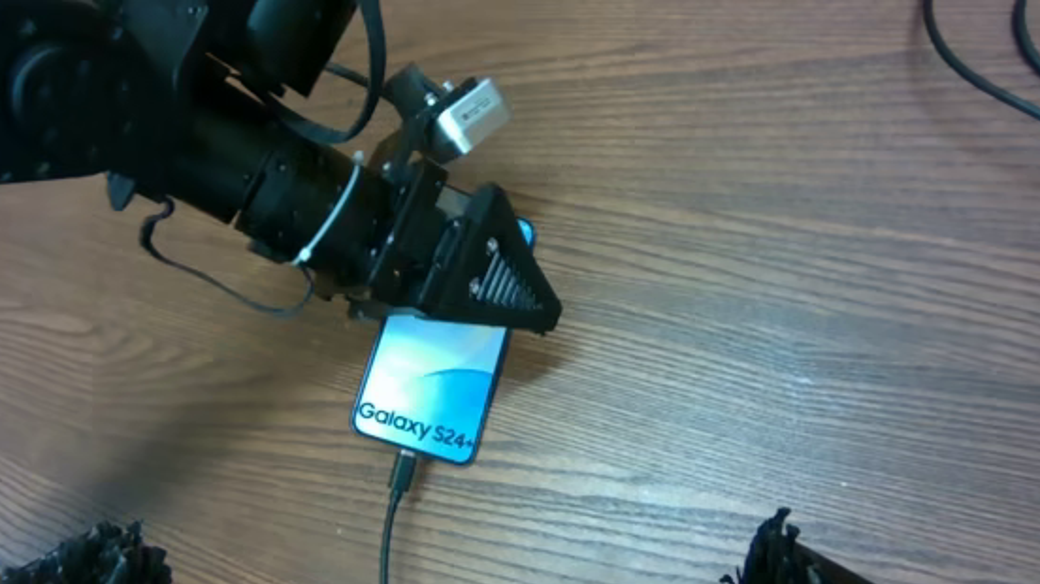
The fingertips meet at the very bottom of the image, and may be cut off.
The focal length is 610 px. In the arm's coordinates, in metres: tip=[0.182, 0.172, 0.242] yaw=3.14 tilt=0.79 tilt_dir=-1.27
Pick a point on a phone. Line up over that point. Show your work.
Phone: pixel (436, 364)
Where the gripper would land: (589, 547)
Offset right in the picture ≈ -0.079 m
Offset up in the picture ≈ 0.100 m
Picture right, in the arm's axes = (cos(yaw), sin(yaw)) = (cos(3.14), sin(3.14)) = (-1.000, 0.002)
Picture up, in the arm's axes = (-sin(yaw), cos(yaw)) = (-0.002, -1.000)
Move = offset right × picture right + offset up × picture up = -0.079 × (-1.000, 0.002) + 0.100 × (-0.002, -1.000) = (0.079, -0.100) m
New position = tip + move = (0.182, 0.172) + (0.079, -0.100) = (0.261, 0.072) m
Distance to move = √(0.079² + (-0.100)²) = 0.127 m
Already lined up (within 0.02 m)? 0.127 ≥ 0.02, so no
